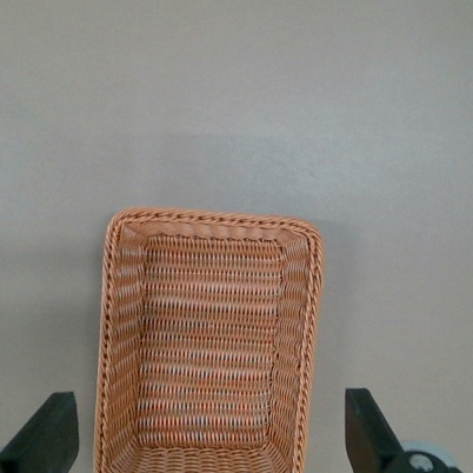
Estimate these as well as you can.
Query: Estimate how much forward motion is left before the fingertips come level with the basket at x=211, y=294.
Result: The basket at x=211, y=294: 40 centimetres.
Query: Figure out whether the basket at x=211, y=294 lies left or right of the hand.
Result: Left!
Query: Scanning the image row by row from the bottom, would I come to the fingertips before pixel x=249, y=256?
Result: Yes.
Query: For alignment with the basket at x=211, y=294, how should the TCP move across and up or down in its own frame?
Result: You'd move 2 centimetres left and 6 centimetres down.
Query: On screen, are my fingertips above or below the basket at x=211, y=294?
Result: In the image, the fingertips are below the basket at x=211, y=294.
